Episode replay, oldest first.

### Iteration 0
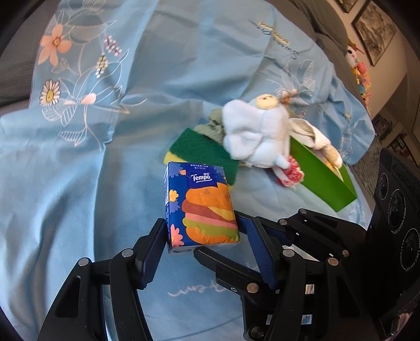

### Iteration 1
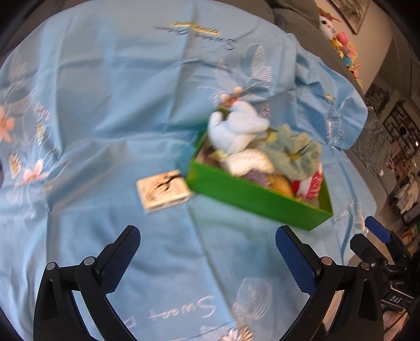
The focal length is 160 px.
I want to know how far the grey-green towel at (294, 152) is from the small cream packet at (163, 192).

It comes to 0.216 m.

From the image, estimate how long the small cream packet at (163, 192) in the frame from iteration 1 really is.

Roughly 0.077 m.

